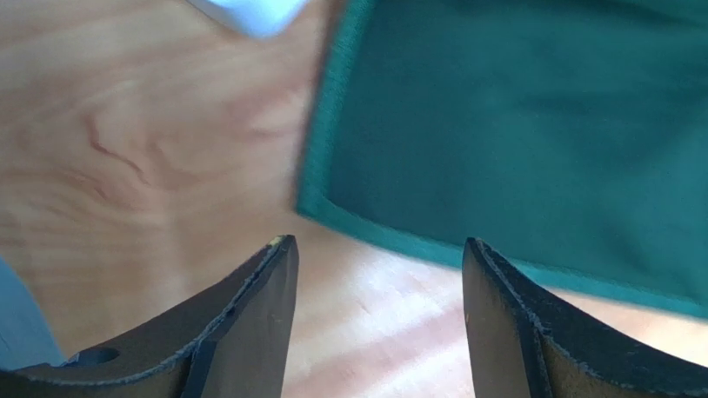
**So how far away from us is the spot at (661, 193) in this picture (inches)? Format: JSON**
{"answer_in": 8.8}

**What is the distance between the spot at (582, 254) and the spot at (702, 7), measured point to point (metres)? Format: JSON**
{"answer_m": 0.113}

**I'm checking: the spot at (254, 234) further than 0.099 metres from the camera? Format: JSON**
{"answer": true}

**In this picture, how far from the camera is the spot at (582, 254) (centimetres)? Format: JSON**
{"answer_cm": 21.6}

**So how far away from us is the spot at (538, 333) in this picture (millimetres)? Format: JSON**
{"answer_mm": 85}

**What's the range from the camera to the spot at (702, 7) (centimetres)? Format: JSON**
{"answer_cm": 21.9}

